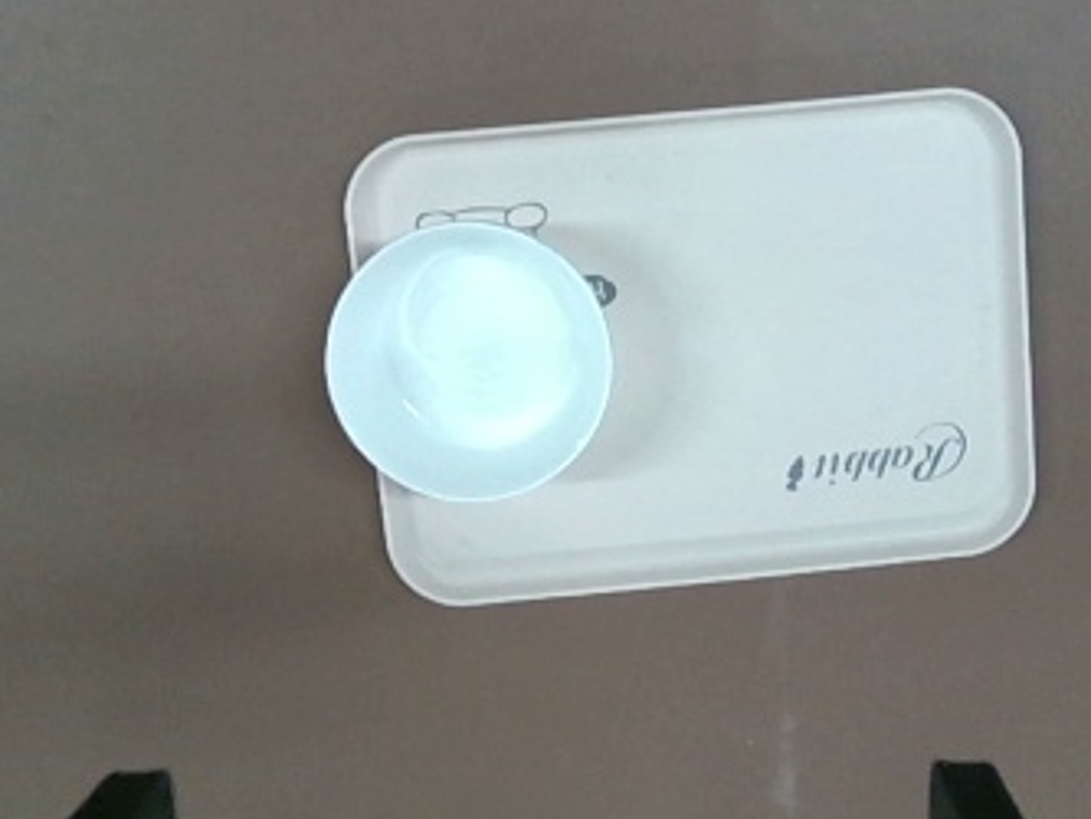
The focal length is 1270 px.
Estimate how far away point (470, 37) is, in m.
0.57
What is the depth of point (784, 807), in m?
0.63
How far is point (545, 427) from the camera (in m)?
0.56
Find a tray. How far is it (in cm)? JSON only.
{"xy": [863, 329], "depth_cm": 59.2}
